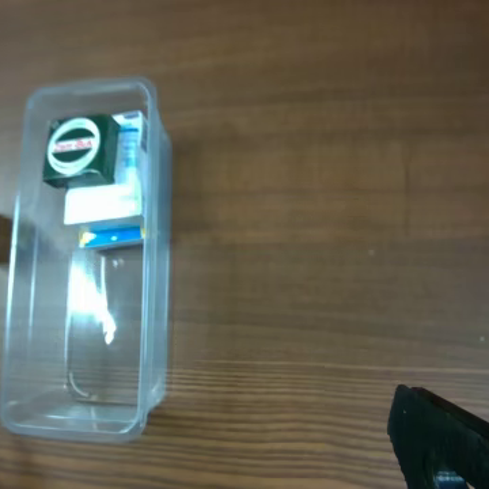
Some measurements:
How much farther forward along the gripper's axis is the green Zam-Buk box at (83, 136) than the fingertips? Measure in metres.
0.335 metres
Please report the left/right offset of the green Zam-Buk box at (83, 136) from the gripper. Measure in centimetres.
Left: 10.0 centimetres
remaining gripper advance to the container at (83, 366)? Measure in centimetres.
29.8 centimetres
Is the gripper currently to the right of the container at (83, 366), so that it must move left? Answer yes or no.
Yes
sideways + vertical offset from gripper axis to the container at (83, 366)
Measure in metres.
Left: 0.115 metres, down: 0.241 metres
